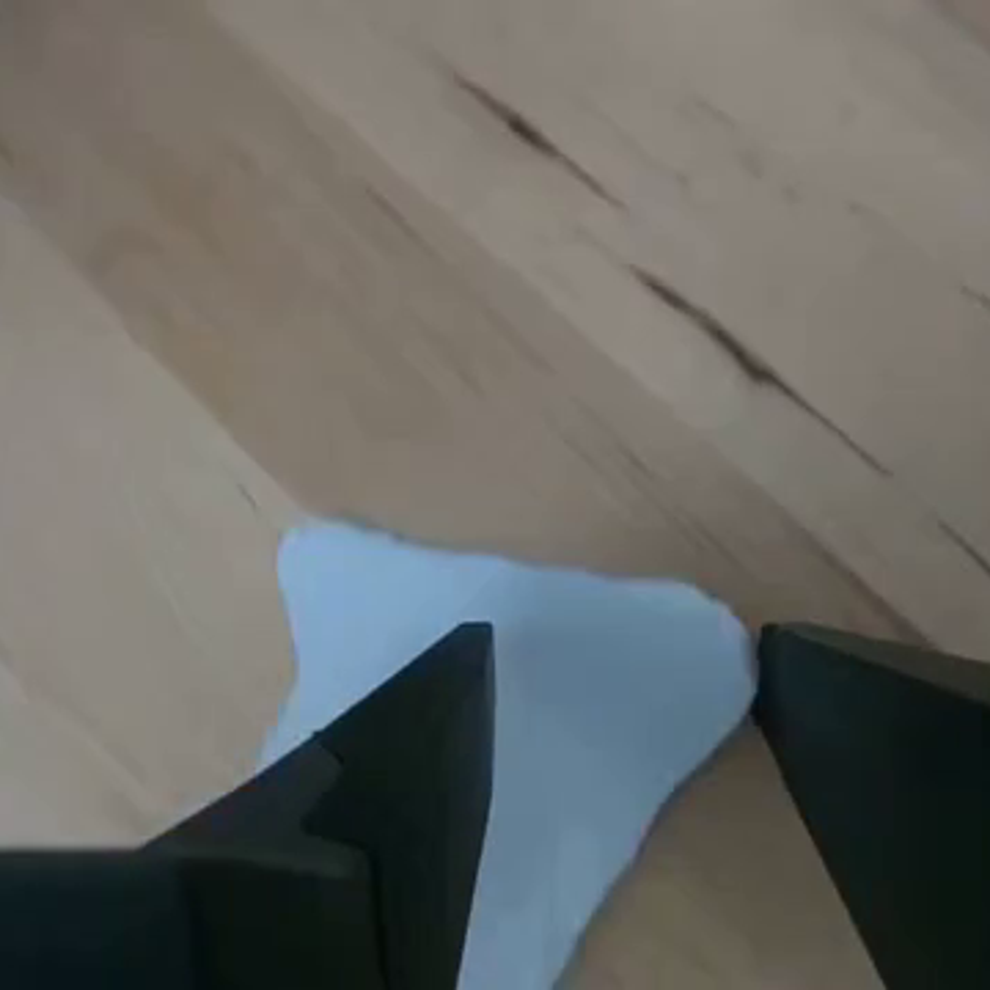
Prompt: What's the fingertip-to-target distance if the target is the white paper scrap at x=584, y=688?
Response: Around 9 millimeters.

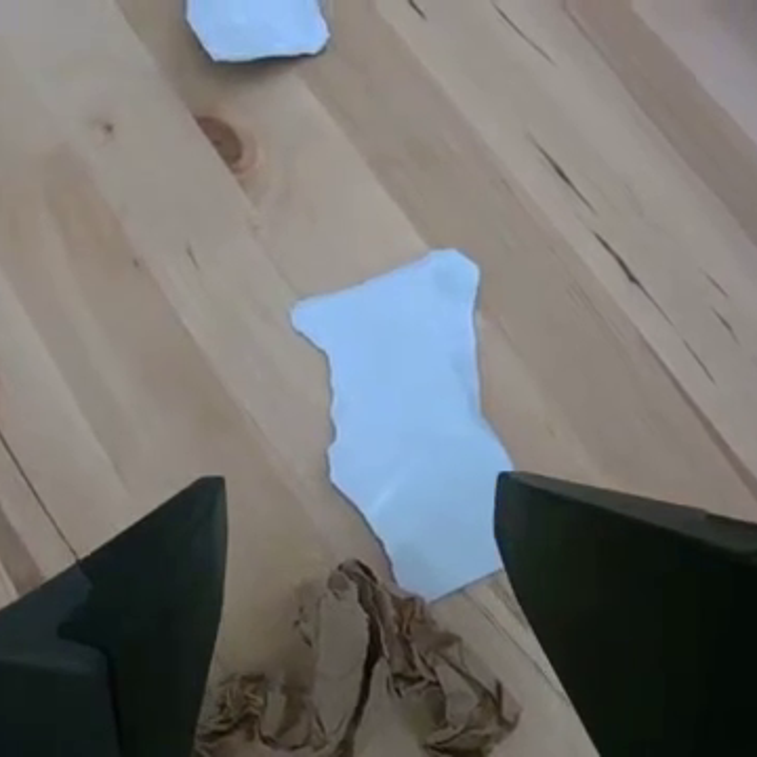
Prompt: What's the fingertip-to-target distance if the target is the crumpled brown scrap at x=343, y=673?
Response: Around 118 millimeters.

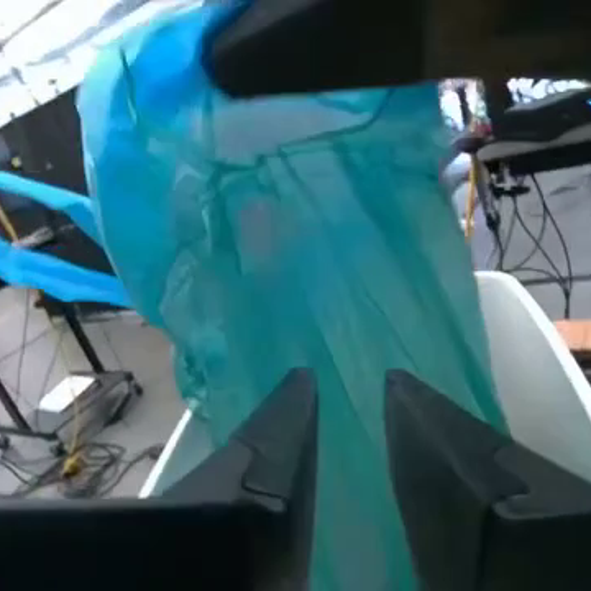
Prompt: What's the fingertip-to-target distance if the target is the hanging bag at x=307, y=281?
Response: Around 37 millimeters.

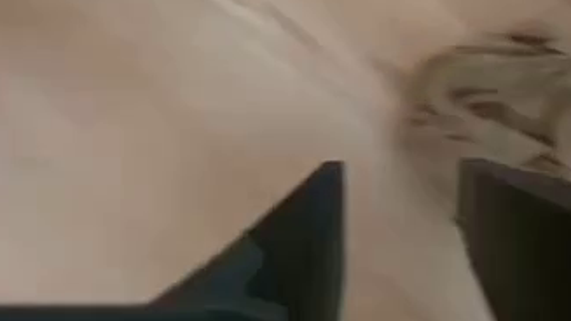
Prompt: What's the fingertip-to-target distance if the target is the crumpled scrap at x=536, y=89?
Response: Around 111 millimeters.

